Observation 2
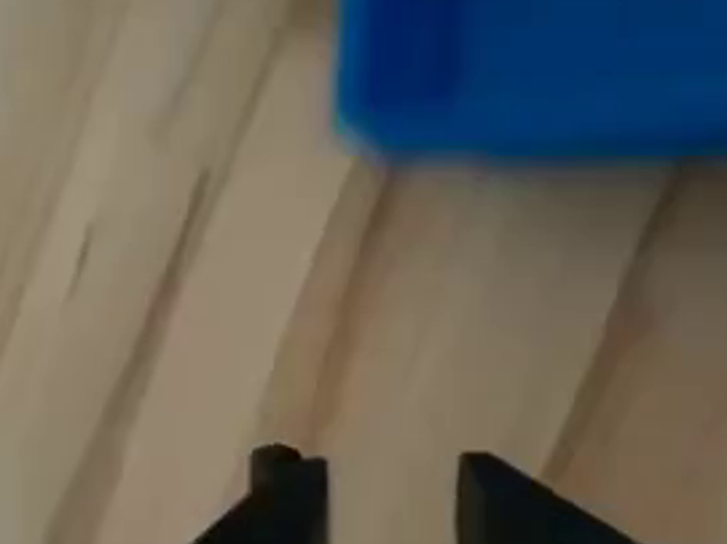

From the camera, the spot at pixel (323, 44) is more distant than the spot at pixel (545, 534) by 8.7 inches.
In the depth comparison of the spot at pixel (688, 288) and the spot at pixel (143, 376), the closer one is the spot at pixel (688, 288).
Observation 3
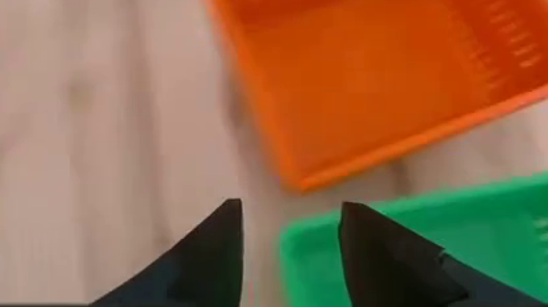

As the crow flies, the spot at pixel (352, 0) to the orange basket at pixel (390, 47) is 1.5 inches.
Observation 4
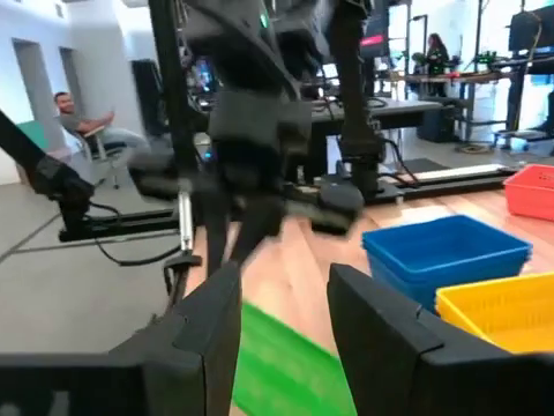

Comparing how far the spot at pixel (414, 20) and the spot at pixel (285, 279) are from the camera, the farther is the spot at pixel (414, 20).
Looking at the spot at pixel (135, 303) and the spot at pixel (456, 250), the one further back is the spot at pixel (135, 303).
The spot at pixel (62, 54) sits 198.1 inches from the camera.
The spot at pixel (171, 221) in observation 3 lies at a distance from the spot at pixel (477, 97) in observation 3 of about 7.4 inches.
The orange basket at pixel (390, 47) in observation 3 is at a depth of 10.2 inches.
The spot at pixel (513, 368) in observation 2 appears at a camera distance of 10.2 inches.
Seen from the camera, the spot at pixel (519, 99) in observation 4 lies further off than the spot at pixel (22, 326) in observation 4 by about 80.7 inches.
